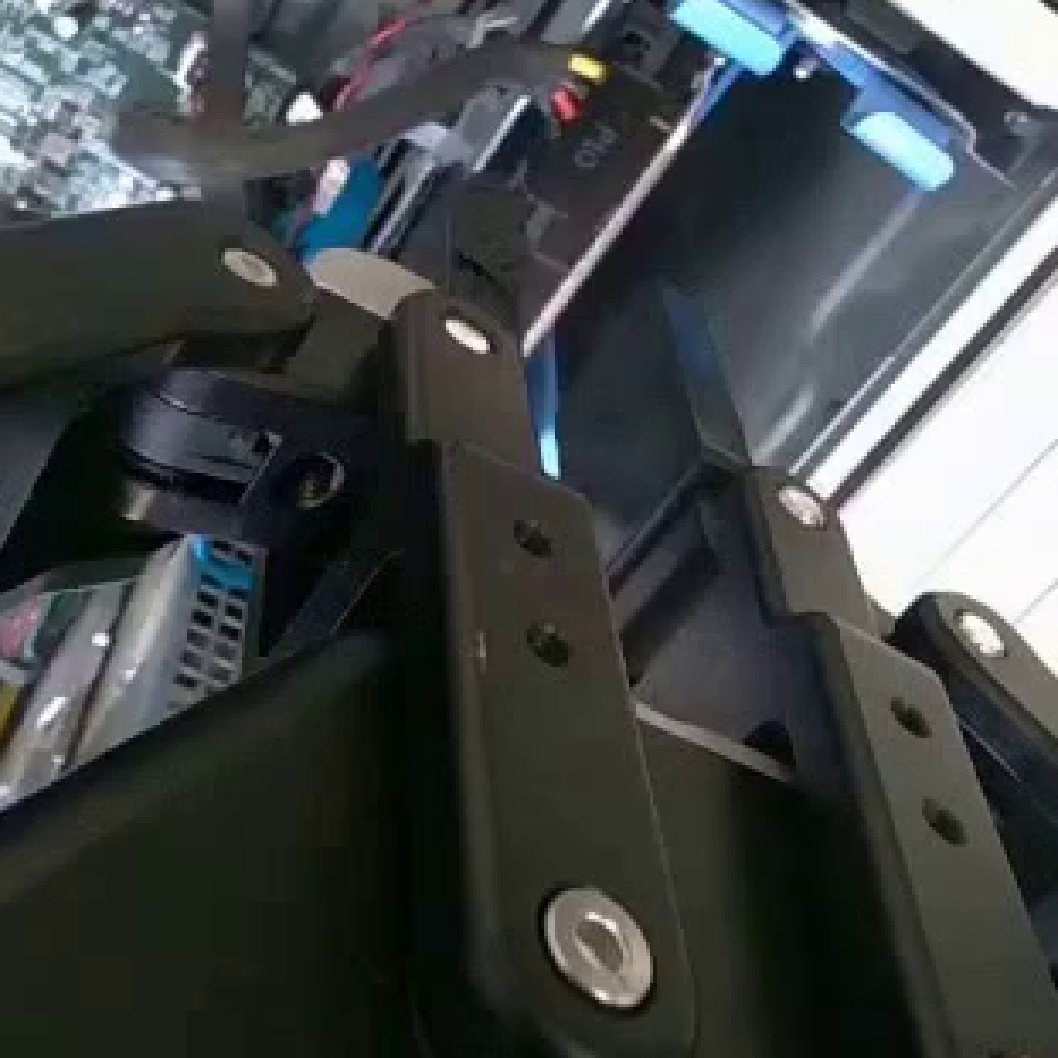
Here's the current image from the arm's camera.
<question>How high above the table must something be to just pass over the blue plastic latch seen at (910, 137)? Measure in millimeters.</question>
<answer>Its top is 158 mm up.</answer>
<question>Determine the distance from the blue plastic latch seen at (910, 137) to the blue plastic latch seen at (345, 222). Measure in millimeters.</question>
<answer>Around 115 mm.</answer>
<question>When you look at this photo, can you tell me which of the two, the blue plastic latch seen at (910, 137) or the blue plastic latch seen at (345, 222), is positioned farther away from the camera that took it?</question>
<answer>It's the blue plastic latch seen at (345, 222).</answer>
